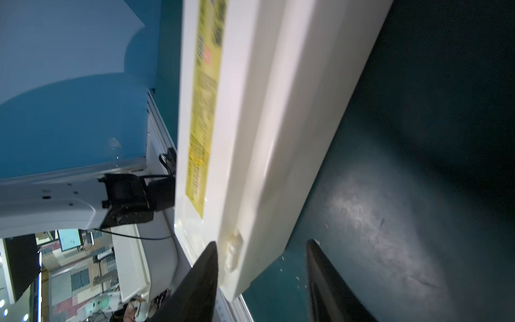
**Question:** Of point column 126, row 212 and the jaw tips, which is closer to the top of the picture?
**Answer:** point column 126, row 212

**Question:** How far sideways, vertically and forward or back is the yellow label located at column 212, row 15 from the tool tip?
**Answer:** 23 mm to the left, then 105 mm up, then 44 mm forward

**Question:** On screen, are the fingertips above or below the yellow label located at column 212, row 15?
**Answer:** below

